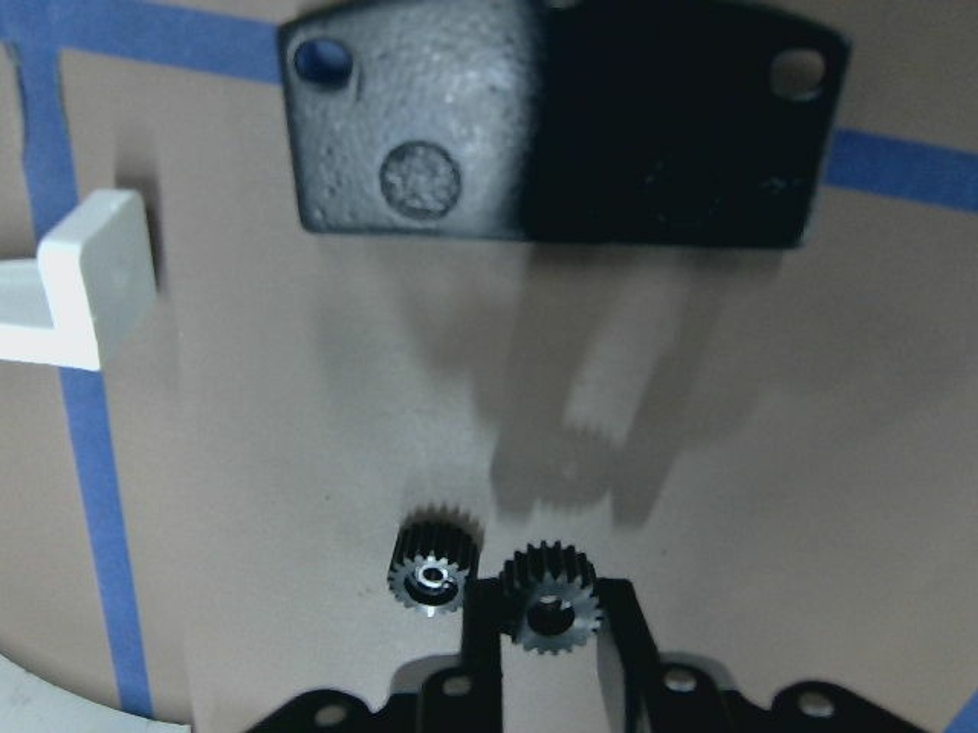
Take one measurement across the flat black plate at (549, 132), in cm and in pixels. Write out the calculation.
Real span ≈ 8.8 cm
Edges: (287, 111), (830, 127)
Span in pixels = √((830 - 287)² + (127 - 111)²) = 543 px
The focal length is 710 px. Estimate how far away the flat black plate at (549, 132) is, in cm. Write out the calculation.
Depth = focal length × real span / span in pixels = 710 × 8.8 / 543 = 11.5 cm
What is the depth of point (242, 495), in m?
0.174
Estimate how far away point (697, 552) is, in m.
0.175
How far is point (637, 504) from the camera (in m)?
0.168
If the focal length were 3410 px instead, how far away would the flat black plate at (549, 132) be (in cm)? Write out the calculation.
Depth = focal length × real span / span in pixels = 3410 × 8.8 / 543 = 55.3 cm
